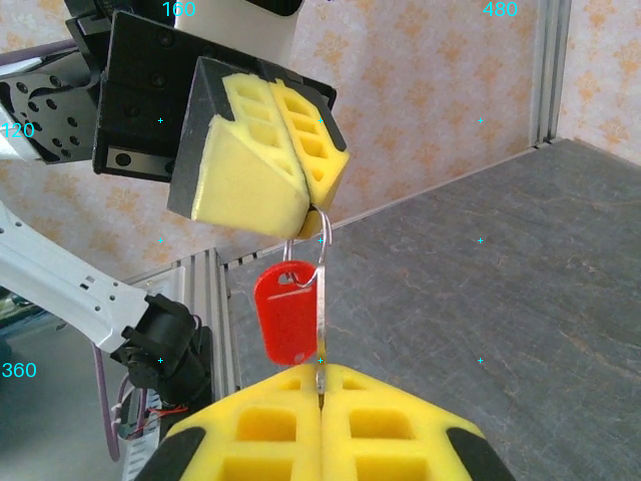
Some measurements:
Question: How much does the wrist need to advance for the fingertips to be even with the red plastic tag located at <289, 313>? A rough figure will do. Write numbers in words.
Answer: Twenty millimetres.

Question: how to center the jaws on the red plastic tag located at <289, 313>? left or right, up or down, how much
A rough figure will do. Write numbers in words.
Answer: Ten millimetres left / six millimetres up.

